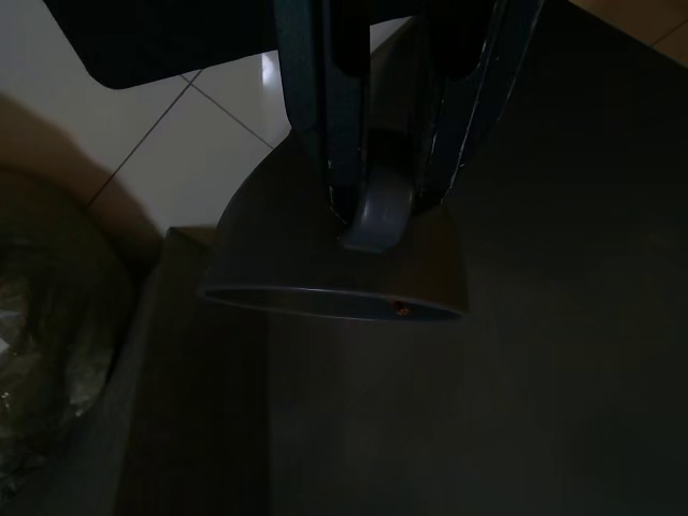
Point column 377, row 209 from the bowl at pixel column 338, row 269, distance, in inches? Leave out the unit.
Answer: 0.9
Which is closer: point column 117, row 357, the bowl at pixel column 338, row 269?
Answer: bowl at pixel column 338, row 269
Report the depth value at point column 341, row 102. (Unit: inches) Leave out the unit.
Answer: 2.8
I'm checking: point column 40, row 291 further than 10 inches from the camera?
Answer: yes
I need the actual distance from point column 25, row 305 to point column 40, row 291, not the on-screen one. (Unit: inches) Leave out the unit.
Answer: 1.3
Can you tell how far point column 40, row 340 is from the camera, in inches? Leave out the unit.
Answer: 23.3
Which of these is closer to the viewer: point column 377, row 209 or point column 25, row 305?
Answer: point column 377, row 209
